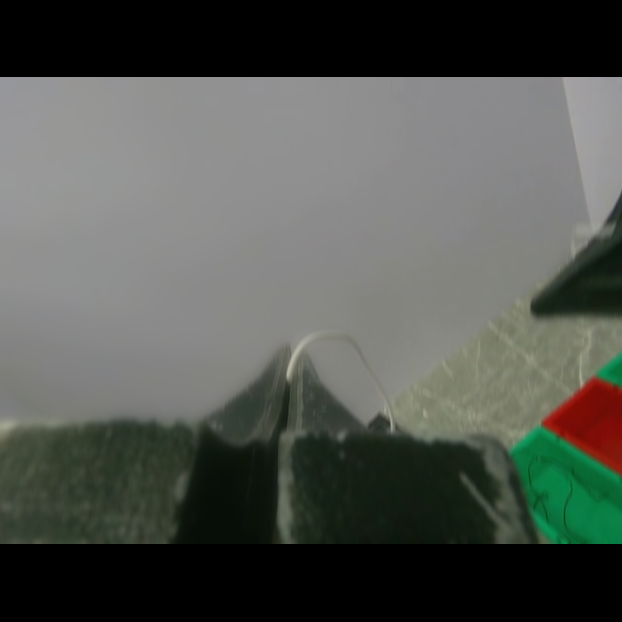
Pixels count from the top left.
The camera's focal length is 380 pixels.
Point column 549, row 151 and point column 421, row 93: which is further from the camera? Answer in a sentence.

Point column 549, row 151 is the farther one.

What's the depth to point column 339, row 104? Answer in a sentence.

Its depth is about 0.656 m.

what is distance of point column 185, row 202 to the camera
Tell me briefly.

Estimated at 0.623 m.

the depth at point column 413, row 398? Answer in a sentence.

It's 0.865 m away.

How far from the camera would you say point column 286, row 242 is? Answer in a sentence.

It's roughly 0.701 m from the lens.

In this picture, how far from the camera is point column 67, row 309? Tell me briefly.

0.614 m.

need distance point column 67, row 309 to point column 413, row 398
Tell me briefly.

Approximately 0.707 m.

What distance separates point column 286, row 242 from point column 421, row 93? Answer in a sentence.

It's about 0.374 m.

